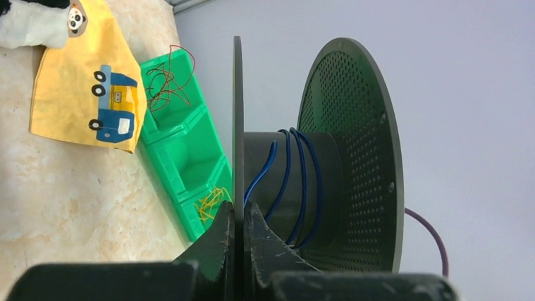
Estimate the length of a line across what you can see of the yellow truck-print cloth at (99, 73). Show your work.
Actual span ≈ 12.9 cm
Endpoints: (41, 63), (141, 80)
Span in the image = √((141 - 41)² + (80 - 63)²) = 101 px
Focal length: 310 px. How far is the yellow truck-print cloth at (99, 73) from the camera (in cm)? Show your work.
Depth = focal length × actual span / span in the image = 310 × 12.9 / 101 = 39.6 cm
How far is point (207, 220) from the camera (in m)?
0.656
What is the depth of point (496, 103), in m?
0.639
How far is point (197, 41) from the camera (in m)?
0.828
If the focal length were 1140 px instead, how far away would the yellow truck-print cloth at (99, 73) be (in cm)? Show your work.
Depth = focal length × actual span / span in the image = 1140 × 12.9 / 101 = 145.6 cm
